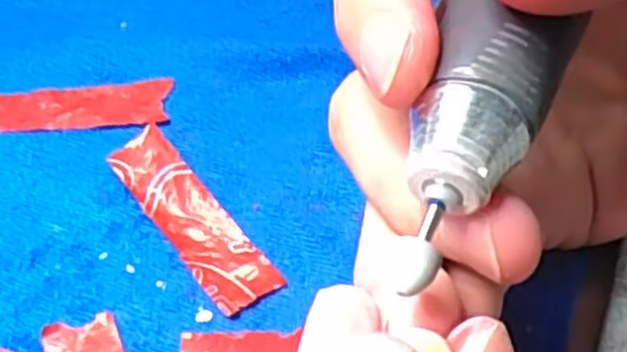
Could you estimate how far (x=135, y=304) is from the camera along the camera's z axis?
0.594 ft

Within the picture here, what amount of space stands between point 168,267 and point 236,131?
4.7 cm

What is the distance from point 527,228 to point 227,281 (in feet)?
0.288

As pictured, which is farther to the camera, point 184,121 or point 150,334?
point 184,121

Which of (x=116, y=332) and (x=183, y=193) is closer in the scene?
(x=116, y=332)

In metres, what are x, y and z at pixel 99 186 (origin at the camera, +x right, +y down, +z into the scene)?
(-0.057, 0.003, 0.206)

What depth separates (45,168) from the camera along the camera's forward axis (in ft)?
0.696

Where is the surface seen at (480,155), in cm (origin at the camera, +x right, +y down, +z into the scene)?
(2.3, -0.3, 10.8)

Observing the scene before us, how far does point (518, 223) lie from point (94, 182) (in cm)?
12.9

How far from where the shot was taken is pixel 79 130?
0.220 metres

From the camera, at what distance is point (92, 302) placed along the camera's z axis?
18.2cm

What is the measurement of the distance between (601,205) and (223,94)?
109mm

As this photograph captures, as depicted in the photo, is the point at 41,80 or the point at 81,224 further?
the point at 41,80

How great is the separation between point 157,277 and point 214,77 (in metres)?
0.068

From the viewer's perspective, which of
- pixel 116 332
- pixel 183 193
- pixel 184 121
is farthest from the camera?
pixel 184 121

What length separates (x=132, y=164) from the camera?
0.203 m

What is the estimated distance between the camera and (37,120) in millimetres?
223

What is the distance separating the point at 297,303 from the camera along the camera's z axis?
17.8cm

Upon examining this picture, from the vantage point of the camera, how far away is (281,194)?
0.655ft

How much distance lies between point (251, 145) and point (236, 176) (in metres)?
0.012

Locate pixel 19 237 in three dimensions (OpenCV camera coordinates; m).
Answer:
(-0.074, 0.016, 0.196)

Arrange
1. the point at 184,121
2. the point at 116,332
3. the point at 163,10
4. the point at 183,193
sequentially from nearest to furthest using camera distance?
1. the point at 116,332
2. the point at 183,193
3. the point at 184,121
4. the point at 163,10

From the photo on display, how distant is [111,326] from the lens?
0.575 feet
